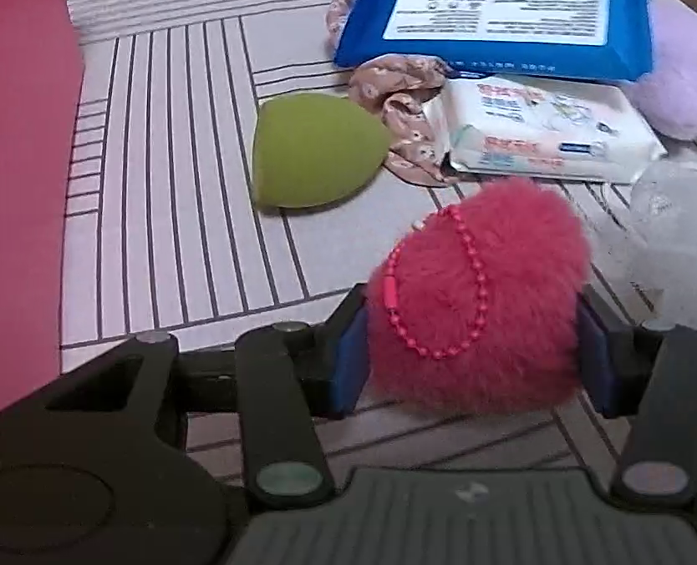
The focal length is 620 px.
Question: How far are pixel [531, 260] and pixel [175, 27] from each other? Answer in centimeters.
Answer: They're about 26.3cm apart.

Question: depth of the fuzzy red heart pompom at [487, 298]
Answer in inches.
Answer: It's about 5.3in away.

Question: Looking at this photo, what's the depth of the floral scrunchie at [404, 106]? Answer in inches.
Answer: The depth is 9.5in.

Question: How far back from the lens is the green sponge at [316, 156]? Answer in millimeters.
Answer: 206mm.

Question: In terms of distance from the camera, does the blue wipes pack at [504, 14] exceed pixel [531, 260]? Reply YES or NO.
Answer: YES

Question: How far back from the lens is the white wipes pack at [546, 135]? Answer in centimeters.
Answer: Estimated at 21.4cm.

